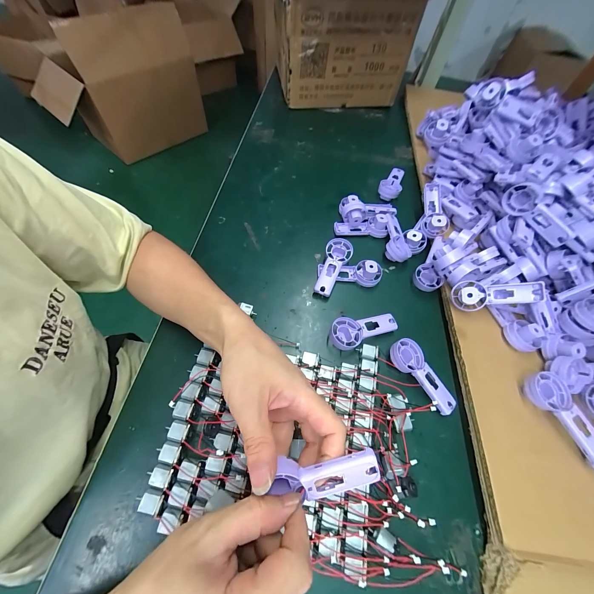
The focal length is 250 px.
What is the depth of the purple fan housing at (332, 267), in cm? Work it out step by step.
Edge pixels: (339, 238), (328, 297)
Physical size ≈ 9.0 cm
Size in the image = √((339 − 328)² + (297 − 238)²) = 60 px
Distance from the camera = focal length × physical size / size in the image = 250 × 9.0 / 60 = 37.5 cm
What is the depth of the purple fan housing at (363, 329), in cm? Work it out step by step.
Edge pixels: (329, 333), (397, 328)
Physical size ≈ 9.0 cm
Size in the image = √((397 − 329)² + (333 − 328)²) = 68 px
Distance from the camera = focal length × physical size / size in the image = 250 × 9.0 / 68 = 33.1 cm
